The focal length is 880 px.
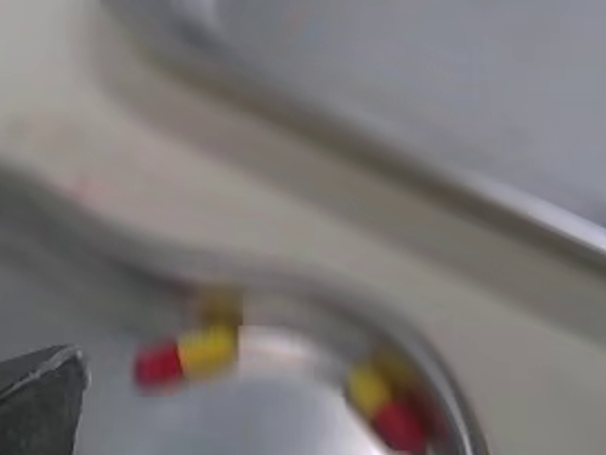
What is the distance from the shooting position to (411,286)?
0.192 metres

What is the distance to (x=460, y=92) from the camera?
0.737 feet

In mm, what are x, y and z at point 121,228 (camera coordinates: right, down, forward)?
(-40, 1, 196)

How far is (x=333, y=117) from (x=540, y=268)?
0.184 feet

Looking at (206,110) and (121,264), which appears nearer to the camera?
(121,264)

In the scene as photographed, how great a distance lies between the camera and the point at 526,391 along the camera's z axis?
17.6 cm

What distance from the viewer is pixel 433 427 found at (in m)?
0.168

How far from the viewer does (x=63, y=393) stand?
94 millimetres

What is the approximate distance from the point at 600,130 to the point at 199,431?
121 millimetres

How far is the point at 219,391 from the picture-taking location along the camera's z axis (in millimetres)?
177

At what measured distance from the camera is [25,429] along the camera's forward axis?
8.1 cm

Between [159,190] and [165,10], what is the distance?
46 mm

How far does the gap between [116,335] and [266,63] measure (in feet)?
0.286

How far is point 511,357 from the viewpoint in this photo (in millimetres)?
181

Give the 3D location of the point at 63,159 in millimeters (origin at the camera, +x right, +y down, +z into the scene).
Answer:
(-59, -16, 221)

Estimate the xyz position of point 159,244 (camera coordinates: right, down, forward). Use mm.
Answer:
(-31, 4, 192)

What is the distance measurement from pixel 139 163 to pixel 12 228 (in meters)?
0.039

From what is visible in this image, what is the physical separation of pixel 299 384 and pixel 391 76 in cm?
9.0

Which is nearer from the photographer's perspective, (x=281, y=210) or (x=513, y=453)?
(x=513, y=453)

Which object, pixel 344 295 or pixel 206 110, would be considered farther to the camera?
pixel 206 110

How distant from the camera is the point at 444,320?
0.187 m
